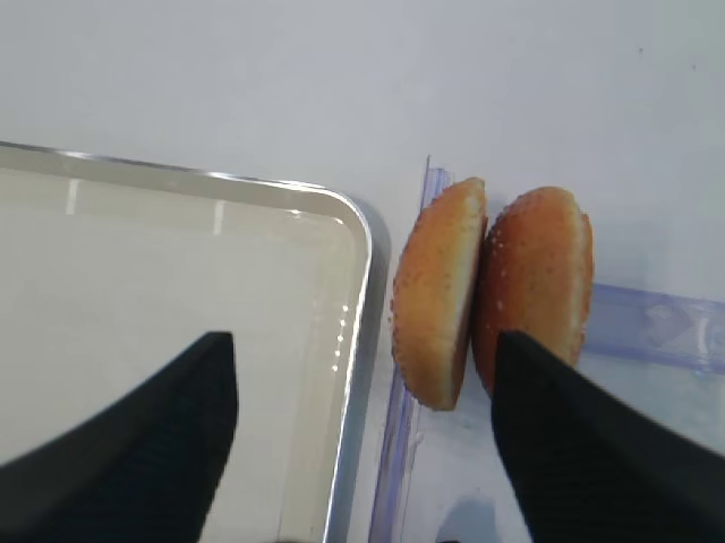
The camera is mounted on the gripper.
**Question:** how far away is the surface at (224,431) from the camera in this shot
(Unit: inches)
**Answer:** Roughly 4.4 inches from the viewpoint.

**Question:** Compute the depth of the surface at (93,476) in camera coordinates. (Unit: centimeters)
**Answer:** About 6.6 centimeters.

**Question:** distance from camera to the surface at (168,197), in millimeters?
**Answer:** 302 millimeters.

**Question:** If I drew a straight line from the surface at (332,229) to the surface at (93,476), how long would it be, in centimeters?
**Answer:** They're about 22.8 centimeters apart.

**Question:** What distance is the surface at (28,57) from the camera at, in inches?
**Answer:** It's 12.5 inches away.

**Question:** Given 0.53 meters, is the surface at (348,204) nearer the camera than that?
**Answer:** yes

